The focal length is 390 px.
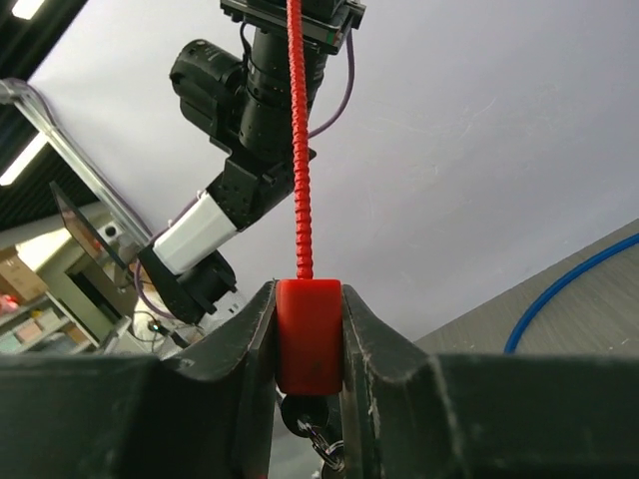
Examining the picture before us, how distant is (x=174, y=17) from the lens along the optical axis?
72.1cm

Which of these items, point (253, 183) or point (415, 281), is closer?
point (253, 183)

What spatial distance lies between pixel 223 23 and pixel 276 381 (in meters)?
0.754

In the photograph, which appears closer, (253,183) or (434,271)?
(253,183)

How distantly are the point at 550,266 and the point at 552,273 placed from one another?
0.027 metres

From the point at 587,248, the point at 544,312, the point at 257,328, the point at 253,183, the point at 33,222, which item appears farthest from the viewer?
the point at 33,222

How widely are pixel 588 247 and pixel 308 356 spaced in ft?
2.425

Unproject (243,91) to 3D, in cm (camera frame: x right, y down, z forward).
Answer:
(-6.0, -12.9, 33.1)

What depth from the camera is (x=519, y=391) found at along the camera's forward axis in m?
0.032

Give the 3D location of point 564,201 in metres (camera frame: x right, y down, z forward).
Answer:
(0.461, -0.079, 0.715)

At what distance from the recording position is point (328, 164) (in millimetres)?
775

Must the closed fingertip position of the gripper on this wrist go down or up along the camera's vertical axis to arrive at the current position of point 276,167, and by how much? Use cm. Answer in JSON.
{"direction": "up", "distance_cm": 8.8}

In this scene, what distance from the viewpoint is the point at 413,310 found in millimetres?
842

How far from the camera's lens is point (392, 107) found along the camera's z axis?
71.8cm

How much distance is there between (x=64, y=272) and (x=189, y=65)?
4.609 meters

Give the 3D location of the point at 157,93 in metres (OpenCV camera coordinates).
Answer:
(-0.314, -0.302, 0.779)

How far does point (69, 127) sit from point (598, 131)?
1045 millimetres

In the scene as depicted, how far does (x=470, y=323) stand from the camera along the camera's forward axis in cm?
71.9

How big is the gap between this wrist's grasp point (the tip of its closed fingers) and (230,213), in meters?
0.275

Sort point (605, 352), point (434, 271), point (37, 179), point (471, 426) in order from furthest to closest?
point (37, 179) > point (434, 271) > point (605, 352) > point (471, 426)

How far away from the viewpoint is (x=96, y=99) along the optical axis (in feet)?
2.668

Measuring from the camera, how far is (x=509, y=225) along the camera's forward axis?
74.7 cm

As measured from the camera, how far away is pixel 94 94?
810 millimetres

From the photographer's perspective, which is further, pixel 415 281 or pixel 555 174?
pixel 415 281

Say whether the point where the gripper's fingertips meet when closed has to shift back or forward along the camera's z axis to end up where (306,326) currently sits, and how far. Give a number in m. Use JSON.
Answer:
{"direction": "back", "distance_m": 0.036}

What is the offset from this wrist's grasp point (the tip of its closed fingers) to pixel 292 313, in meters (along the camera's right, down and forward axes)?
(-0.004, 0.002, -0.036)

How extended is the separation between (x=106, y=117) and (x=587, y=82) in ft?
2.997
